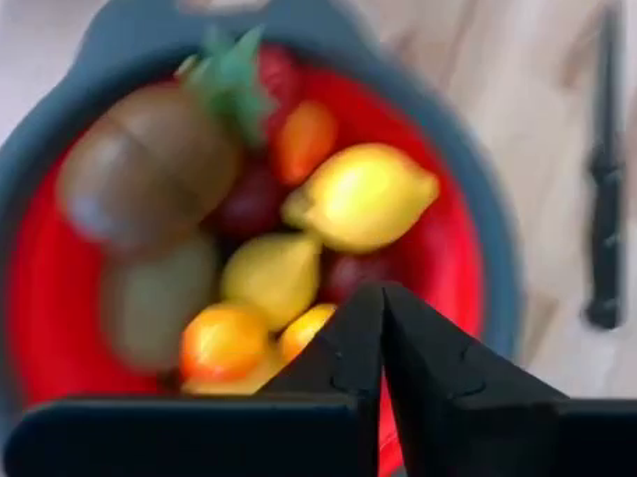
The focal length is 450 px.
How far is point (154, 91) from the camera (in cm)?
16.2
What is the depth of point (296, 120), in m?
0.184
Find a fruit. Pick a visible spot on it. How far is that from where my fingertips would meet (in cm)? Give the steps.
Where the fingertips would meet: pixel (380, 309), depth ≈ 11.0 cm
Fruit: pixel (361, 198), depth ≈ 18.2 cm
Ahead = object depth − fingertip depth = 18.2 − 11.0 = 7.2 cm
Right of the fingertips ≈ -0.1 cm
Down from the fingertips ≈ -3.2 cm
Straight-line distance = √(ahead² + right² + down²) = √(7.2² + (-0.1)² + (-3.2)²) = 7.9 cm
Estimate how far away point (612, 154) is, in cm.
28.6
